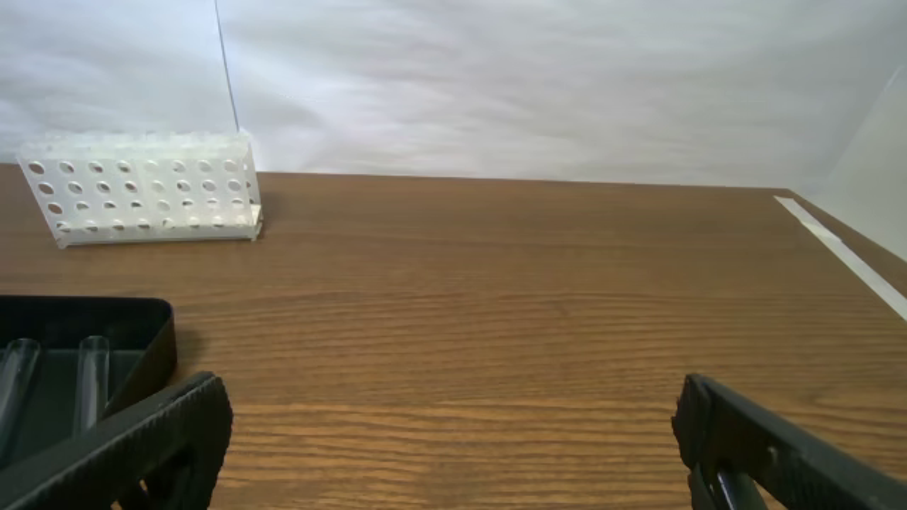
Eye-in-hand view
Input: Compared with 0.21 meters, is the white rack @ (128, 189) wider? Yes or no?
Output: No.
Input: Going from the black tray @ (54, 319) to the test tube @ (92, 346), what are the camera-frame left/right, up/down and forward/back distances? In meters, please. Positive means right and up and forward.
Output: (0.020, -0.019, 0.007)
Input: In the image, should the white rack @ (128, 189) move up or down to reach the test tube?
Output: down
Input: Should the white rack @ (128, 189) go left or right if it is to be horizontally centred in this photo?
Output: right
